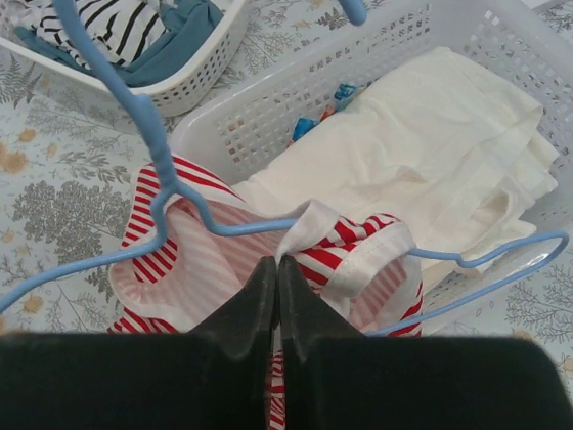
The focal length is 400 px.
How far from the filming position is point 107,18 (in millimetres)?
426

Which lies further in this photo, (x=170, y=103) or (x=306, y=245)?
(x=170, y=103)

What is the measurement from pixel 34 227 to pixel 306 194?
12.93 inches

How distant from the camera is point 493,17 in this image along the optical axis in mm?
385

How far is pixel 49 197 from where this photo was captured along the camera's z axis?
479mm

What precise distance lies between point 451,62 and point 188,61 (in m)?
0.272

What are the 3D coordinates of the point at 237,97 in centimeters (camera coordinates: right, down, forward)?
(-4.5, -10.9, 37.2)

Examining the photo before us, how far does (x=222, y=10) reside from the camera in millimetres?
535

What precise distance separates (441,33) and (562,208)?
214mm

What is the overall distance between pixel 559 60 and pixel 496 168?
0.350ft

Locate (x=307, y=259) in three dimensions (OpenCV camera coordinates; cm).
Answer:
(0.7, 1.6, 14.4)

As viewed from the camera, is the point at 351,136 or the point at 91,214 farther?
the point at 91,214

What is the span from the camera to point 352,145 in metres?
0.410

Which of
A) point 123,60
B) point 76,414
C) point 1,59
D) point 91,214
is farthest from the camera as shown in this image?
point 1,59

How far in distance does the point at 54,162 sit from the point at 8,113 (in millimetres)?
113

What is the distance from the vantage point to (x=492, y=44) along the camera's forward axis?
0.396 metres

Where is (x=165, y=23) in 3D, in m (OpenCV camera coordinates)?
(-0.137, -0.217, 0.450)

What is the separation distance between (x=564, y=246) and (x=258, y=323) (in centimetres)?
30.3

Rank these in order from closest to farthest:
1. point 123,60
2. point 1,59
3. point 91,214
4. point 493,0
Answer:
point 493,0
point 123,60
point 91,214
point 1,59

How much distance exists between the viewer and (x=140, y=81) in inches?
17.34

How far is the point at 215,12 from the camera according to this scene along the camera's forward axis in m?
0.501

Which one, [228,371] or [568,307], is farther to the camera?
[568,307]

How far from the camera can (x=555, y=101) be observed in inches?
14.51
